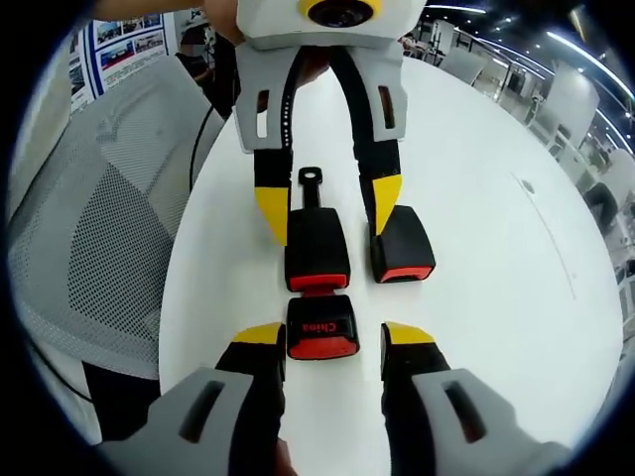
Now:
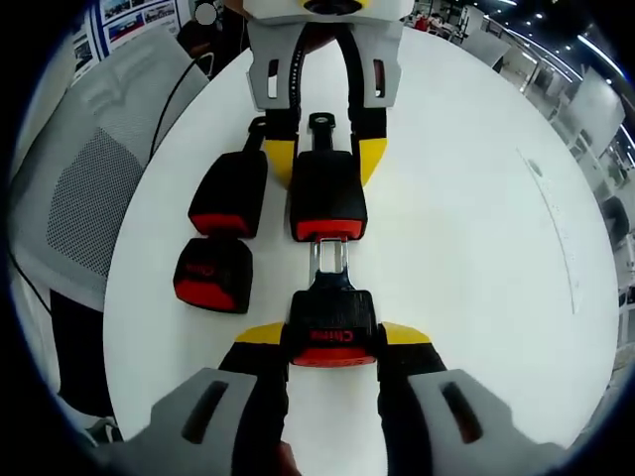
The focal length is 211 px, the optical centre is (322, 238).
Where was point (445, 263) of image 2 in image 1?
[480, 284]
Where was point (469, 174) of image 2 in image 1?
[481, 206]
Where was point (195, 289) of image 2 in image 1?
[316, 347]
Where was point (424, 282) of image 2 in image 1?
[469, 301]
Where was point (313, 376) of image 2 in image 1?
hidden
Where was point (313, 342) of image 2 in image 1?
moved
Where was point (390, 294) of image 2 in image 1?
[451, 315]
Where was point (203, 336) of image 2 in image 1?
[312, 387]
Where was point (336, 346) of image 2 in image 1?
moved
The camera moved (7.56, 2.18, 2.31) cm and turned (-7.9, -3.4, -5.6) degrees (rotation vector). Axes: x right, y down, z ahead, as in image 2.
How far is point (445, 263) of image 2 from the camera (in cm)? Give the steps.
In image 1: (480, 284)
Lens distortion: too large to triangulate
Depth by eye ≈ 15.3 cm
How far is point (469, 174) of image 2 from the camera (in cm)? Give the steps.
In image 1: (481, 206)
Lens distortion: too large to triangulate
Depth by eye ≈ 20.2 cm
